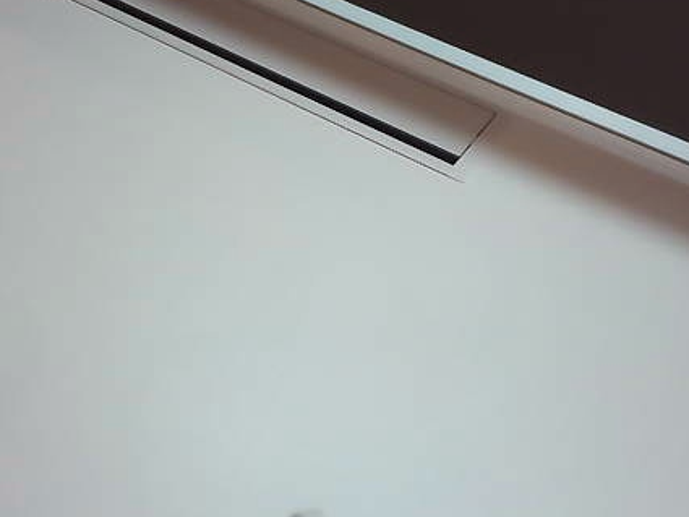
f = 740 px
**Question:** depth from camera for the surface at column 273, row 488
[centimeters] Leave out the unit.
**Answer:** 32.4

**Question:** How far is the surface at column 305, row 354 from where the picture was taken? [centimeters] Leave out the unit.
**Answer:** 38.3

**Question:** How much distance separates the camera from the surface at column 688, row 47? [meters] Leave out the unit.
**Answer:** 0.542

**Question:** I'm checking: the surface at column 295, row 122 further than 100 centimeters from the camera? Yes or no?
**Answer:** No.

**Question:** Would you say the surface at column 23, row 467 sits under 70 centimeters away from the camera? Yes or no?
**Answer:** Yes.

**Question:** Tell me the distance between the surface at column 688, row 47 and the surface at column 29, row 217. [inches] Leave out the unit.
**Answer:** 18.3

